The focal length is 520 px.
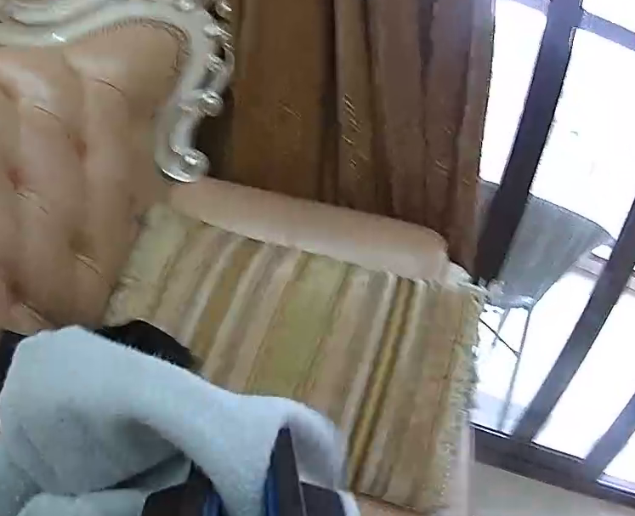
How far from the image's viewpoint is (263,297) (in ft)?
2.268

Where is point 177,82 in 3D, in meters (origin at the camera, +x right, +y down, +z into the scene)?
(-0.238, -0.315, 0.873)

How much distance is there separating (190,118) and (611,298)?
978mm

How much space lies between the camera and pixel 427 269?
2.506 ft

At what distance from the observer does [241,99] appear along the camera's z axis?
0.905 meters

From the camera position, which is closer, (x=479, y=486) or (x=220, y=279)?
(x=220, y=279)

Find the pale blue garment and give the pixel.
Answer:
(102, 430)

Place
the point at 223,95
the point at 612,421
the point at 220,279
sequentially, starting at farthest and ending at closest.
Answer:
1. the point at 612,421
2. the point at 223,95
3. the point at 220,279

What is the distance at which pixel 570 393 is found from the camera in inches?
49.38

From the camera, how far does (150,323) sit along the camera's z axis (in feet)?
2.248

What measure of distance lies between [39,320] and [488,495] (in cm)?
113.8

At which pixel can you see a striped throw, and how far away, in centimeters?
(307, 329), 66.4 centimeters

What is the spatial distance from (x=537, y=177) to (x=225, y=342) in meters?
0.721

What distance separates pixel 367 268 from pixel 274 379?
208 millimetres

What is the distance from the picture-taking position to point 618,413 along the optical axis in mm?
1201

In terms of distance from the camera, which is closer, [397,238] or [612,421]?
[397,238]

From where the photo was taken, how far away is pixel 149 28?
816mm

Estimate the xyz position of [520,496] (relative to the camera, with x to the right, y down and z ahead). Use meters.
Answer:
(0.562, 0.607, 1.223)

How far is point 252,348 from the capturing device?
2.144 ft
